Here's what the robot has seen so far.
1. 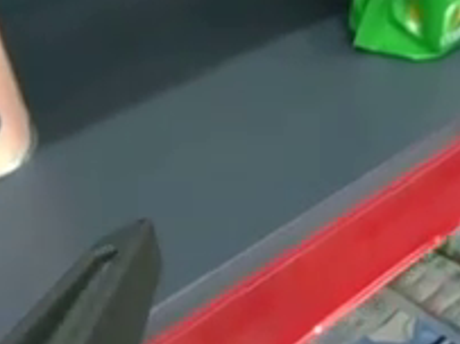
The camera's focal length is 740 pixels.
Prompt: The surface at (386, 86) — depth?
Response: The range from the camera to the surface at (386, 86) is 39.9 centimetres.

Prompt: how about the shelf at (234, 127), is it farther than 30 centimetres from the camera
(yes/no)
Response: yes

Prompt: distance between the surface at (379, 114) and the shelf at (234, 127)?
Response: Straight-line distance, the surface at (379, 114) to the shelf at (234, 127): 7.4 centimetres.

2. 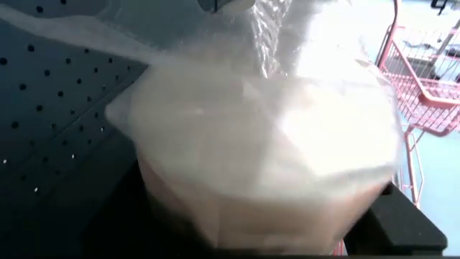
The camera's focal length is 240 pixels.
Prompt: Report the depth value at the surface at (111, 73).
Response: From the viewpoint of this photo, the surface at (111, 73) is 30.0 centimetres away.

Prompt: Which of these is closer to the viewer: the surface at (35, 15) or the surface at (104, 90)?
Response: From the camera's viewpoint, the closer of the surface at (35, 15) and the surface at (104, 90) is the surface at (35, 15).

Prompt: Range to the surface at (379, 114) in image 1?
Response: The camera's distance to the surface at (379, 114) in image 1 comes out to 37.8 centimetres.

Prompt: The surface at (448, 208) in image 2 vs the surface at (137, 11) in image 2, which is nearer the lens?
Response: Measured from the camera, the closer of the surface at (448, 208) in image 2 and the surface at (137, 11) in image 2 is the surface at (137, 11) in image 2.

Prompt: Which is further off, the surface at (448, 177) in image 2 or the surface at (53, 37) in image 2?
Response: Ranking the surface at (448, 177) in image 2 and the surface at (53, 37) in image 2 by depth, the farther comes out as the surface at (448, 177) in image 2.

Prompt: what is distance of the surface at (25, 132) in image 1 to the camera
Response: From where the picture was taken, the surface at (25, 132) in image 1 is about 39.5 centimetres away.

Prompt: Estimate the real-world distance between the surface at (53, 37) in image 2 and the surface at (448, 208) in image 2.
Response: The segment joining the surface at (53, 37) in image 2 and the surface at (448, 208) in image 2 has a length of 173.5 centimetres.

